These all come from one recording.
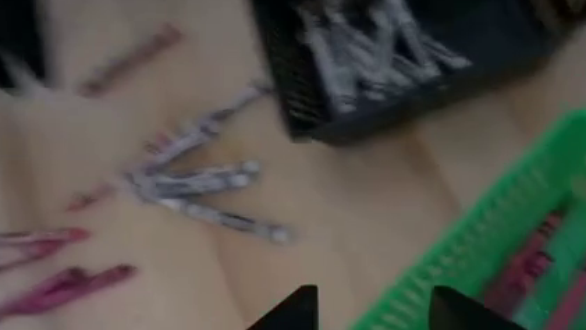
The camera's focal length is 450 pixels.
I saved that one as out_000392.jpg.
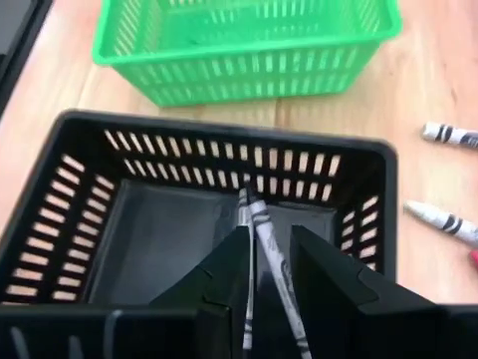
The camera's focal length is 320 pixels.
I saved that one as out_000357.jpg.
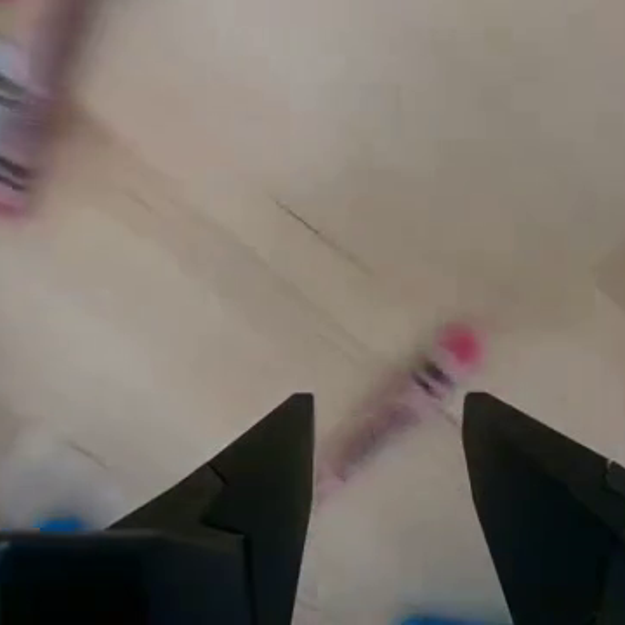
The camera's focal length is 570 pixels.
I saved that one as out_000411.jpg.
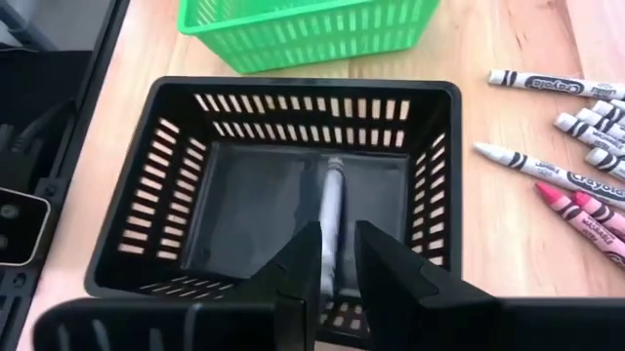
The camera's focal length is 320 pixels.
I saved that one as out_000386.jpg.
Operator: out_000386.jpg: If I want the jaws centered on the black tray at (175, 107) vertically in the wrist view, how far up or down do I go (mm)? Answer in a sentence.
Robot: Looking through the wrist camera, the vertical separation between the gripper's forward line and the black tray at (175, 107) is 30 millimeters up.
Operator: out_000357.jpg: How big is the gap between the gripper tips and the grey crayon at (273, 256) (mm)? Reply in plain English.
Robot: Distance from the fingertips to the grey crayon at (273, 256): 46 millimeters.
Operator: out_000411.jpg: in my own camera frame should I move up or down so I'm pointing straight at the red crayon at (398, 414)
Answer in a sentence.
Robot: Per the wrist feed, pointing the jaws at the red crayon at (398, 414) needs a move down.
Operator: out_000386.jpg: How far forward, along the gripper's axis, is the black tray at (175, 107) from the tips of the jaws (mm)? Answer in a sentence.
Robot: Along the gripper's pointing direction, the black tray at (175, 107) lies ahead of the fingertips by 82 millimeters.
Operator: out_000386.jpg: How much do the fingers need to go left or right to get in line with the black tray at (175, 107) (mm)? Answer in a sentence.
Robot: Relative to the jaws, the side-to-side position of the black tray at (175, 107) is 86 millimeters left.
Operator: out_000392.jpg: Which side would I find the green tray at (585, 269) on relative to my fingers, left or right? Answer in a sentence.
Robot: The lateral correction needed for the green tray at (585, 269) is to the right.
